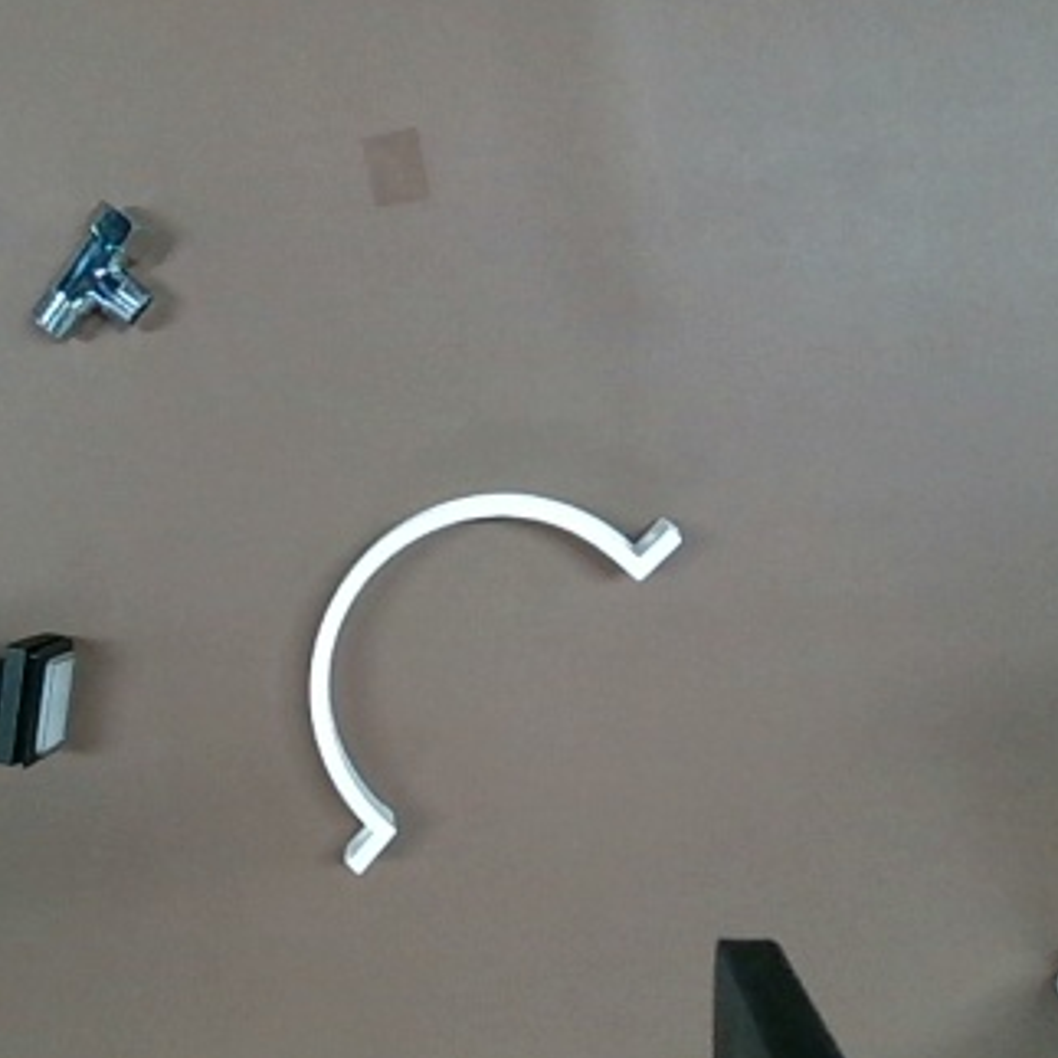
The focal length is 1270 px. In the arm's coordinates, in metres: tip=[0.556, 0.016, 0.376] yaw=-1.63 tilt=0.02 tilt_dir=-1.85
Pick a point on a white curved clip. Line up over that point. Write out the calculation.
White curved clip: at (637, 558)
Where the gripper would land: (385, 561)
Error right in the image: about 0.104 m
Error up in the image: about -0.001 m
Image right, in the arm's axes = (cos(yaw), sin(yaw)) = (cos(-1.63), sin(-1.63)) = (-0.059, -0.998)
Image up, in the arm's axes = (-sin(yaw), cos(yaw)) = (0.998, -0.059)
Move = error right * image right + error up * image up = 0.104 * (-0.059, -0.998) + (-0.001) * (0.998, -0.059) = (-0.007, -0.104) m
New position = tip + move = (0.556, 0.016) + (-0.007, -0.104) = (0.549, -0.088) m
Length of the move = sqrt((-0.007)^2 + (-0.104)^2) = 0.104 m
Lined up before the move (within 0.02 m)? 0.104 >= 0.02, so no
